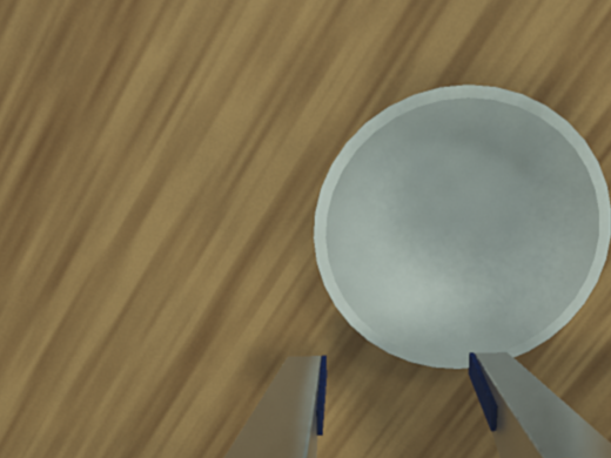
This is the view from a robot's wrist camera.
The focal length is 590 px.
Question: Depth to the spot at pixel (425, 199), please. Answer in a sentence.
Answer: The camera is 0.163 metres from the spot at pixel (425, 199).

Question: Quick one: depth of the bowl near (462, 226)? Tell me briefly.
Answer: Maybe 0.164 metres.

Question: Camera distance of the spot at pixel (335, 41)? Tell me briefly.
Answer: 0.157 metres from the camera.

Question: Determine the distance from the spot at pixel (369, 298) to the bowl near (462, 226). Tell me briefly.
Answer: Looks like 0.033 metres.

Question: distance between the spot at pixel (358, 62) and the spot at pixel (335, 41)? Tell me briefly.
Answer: Close to 0.008 metres.

